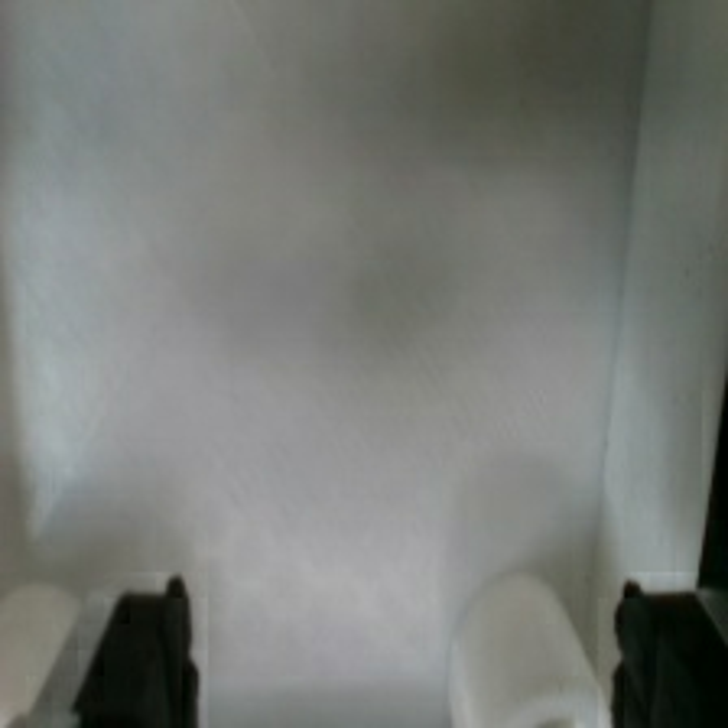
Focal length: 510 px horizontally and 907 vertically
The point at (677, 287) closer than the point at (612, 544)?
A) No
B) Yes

B) Yes

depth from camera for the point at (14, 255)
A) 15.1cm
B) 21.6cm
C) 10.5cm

C) 10.5cm

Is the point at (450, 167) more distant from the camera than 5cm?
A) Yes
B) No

A) Yes

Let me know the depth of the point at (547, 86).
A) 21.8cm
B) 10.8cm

B) 10.8cm

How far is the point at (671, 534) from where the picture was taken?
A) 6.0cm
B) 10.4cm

B) 10.4cm

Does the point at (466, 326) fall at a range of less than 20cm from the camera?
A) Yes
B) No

A) Yes

